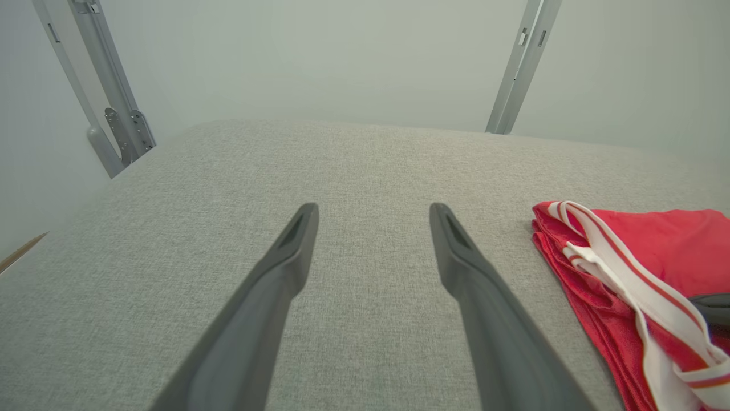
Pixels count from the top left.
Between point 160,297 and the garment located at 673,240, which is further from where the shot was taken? The garment located at 673,240
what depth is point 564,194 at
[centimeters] Around 30.3 cm
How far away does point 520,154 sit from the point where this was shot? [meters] Around 0.385 m
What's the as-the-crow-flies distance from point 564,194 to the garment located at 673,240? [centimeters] Around 9.9 cm
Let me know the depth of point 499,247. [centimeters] Around 23.8 cm
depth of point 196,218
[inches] Around 9.9 in
